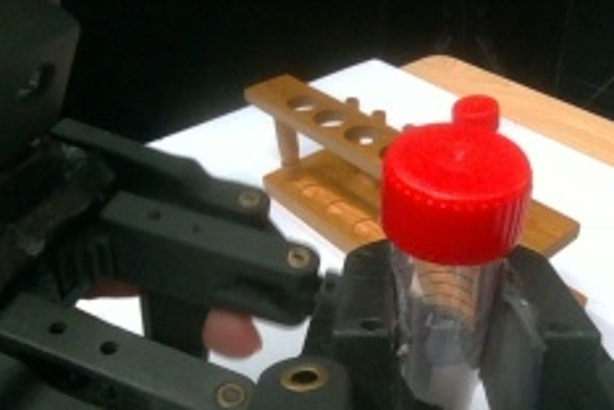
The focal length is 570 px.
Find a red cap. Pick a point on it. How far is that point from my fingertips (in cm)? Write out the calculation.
Where the fingertips would meet: at (430, 292), depth ≈ 11.2 cm
Red cap: at (457, 174), depth ≈ 6.3 cm
Forward = object depth − fingertip depth = 6.3 − 11.2 = -4.9 cm
Right of the fingertips ≈ -0.1 cm
Down from the fingertips ≈ -1.6 cm
Total distance = √(forward² + right² + down²) = √((-4.9)² + (-0.1)² + (-1.6)²) = 5.2 cm
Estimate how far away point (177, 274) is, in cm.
13.4
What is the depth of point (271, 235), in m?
0.135
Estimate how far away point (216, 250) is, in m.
0.128
